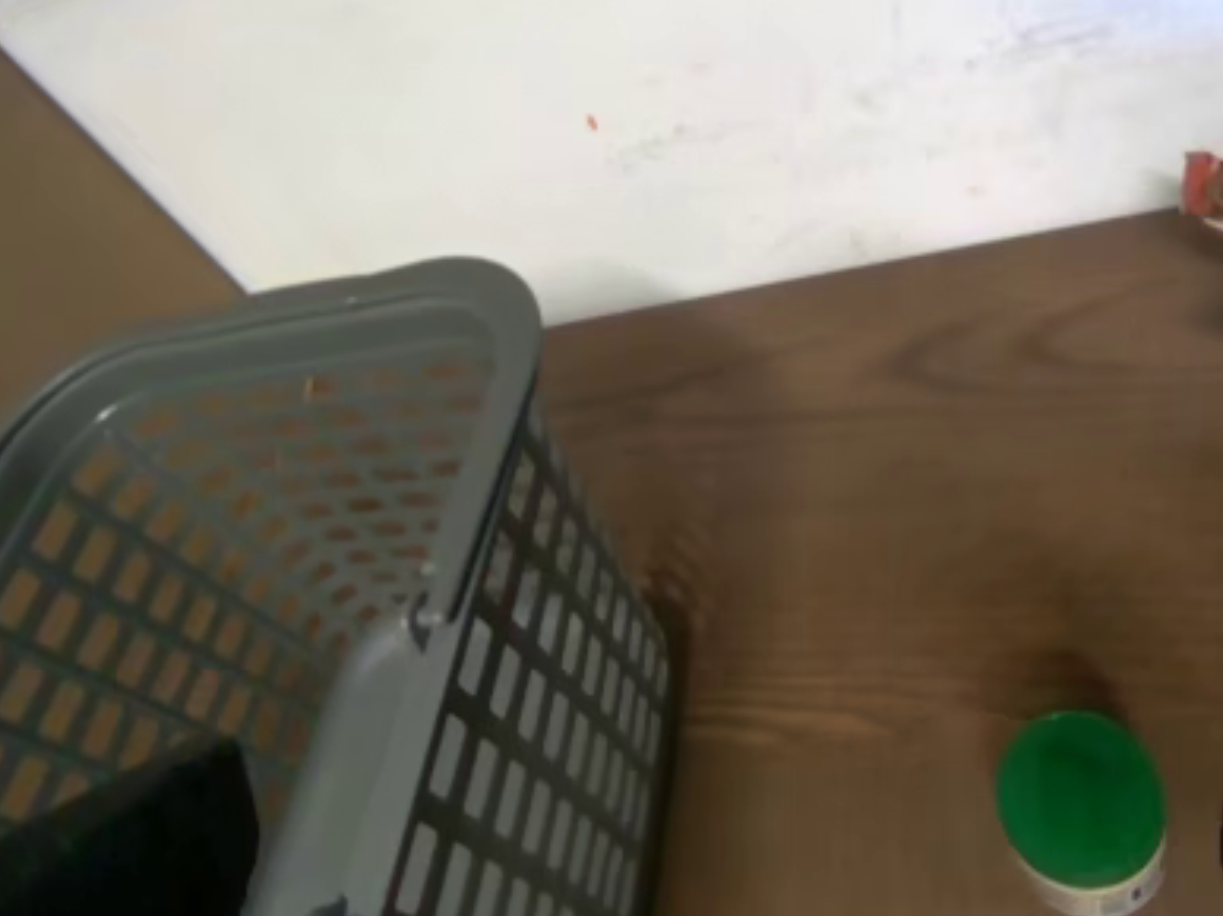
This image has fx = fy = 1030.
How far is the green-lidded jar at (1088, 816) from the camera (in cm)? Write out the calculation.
Actual span: about 6.4 cm
Opposite edges: (1000, 816), (1164, 816)
Span in pixels = 1164 - 1000 = 164 px
Depth = focal length * actual span / span in pixels = 1030 * 6.4 / 164 = 40.2 cm
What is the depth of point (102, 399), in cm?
49.3
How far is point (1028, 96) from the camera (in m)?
0.625
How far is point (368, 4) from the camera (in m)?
0.620
